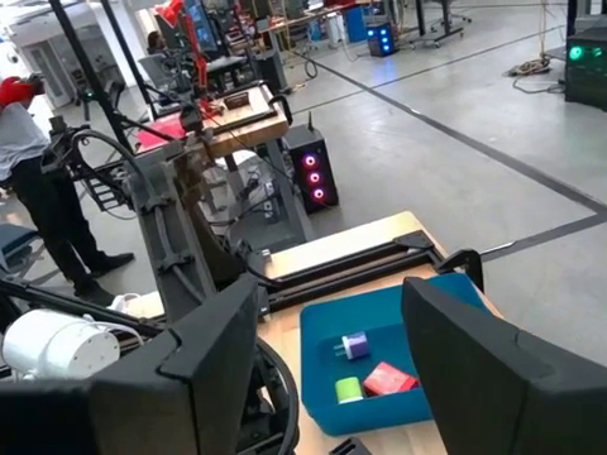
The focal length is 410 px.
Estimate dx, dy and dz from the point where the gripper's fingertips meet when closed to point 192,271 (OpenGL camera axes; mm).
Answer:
(-107, -21, -254)

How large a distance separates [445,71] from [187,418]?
5.421 m

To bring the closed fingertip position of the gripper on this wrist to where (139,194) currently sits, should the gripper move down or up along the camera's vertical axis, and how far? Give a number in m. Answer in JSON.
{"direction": "up", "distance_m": 0.052}

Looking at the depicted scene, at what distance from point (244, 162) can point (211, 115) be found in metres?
1.076

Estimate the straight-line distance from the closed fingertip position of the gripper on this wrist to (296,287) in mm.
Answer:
666

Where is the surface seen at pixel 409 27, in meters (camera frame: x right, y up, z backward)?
(1.558, 2.968, -6.057)

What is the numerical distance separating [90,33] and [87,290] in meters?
2.670

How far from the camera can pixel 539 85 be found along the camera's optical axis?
3.631 metres

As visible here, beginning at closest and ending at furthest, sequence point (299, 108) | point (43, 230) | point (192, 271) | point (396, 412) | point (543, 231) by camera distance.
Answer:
point (192, 271) → point (396, 412) → point (543, 231) → point (43, 230) → point (299, 108)

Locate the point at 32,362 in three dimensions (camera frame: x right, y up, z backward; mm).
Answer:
(-399, -198, -593)

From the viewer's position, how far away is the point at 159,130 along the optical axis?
6.865 feet

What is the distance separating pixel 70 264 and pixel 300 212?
1.462 meters

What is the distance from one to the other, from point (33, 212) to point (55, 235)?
173 mm

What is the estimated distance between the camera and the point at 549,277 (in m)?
1.759

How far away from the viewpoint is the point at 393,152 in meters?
3.256

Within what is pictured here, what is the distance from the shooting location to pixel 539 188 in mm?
2327

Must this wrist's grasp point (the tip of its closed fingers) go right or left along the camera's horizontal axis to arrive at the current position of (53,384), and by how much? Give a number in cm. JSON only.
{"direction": "left", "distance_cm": 3.0}

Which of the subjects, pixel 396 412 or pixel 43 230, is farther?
pixel 43 230

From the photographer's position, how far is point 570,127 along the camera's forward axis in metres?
2.858

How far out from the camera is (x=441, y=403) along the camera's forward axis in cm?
8.6

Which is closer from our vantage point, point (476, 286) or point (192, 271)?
point (192, 271)

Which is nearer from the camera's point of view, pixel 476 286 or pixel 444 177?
pixel 476 286

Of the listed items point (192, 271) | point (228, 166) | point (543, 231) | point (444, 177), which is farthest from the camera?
point (228, 166)

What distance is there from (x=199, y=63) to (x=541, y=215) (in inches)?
79.77

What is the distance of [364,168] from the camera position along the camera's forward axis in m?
3.145

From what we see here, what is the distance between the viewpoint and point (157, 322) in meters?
0.740

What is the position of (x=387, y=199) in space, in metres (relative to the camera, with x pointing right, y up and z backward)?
(0.541, 0.185, -2.666)
